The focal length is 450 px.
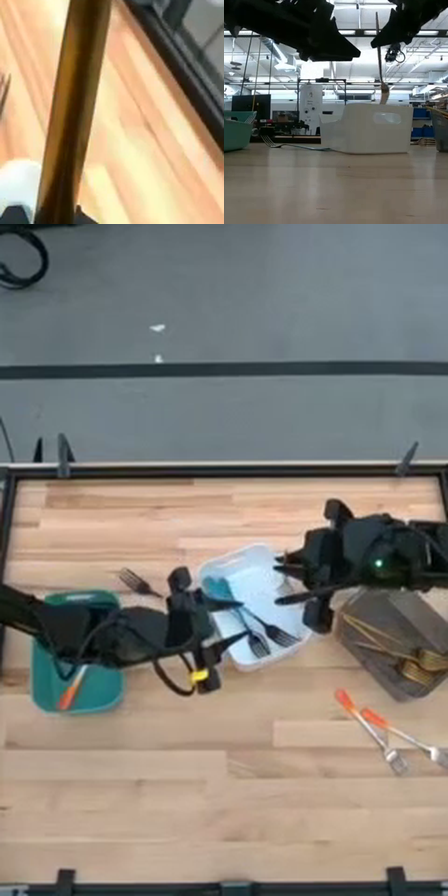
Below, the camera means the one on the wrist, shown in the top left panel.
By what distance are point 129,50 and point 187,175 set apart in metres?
0.18

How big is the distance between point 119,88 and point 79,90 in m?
0.43

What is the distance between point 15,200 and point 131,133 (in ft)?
0.59

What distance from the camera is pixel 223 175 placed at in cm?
47.3

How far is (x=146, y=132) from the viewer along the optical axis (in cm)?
47.7

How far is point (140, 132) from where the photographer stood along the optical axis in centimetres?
47.5

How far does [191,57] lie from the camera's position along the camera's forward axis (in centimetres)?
56.3

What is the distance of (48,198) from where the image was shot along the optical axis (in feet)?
0.28

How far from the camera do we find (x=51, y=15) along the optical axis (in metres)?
0.56

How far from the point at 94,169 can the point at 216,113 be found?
156 mm

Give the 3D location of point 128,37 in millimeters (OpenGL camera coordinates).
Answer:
(17, 91, -580)

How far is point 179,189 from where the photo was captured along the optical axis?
442 mm

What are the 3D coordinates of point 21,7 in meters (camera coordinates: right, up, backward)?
(-0.114, 0.131, -0.557)

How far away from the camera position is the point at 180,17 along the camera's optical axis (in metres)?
0.66

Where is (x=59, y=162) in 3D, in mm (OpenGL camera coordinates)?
(-10, -10, -83)

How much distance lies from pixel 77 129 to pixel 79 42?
0.62 inches

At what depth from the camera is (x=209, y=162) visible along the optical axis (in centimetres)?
47.8
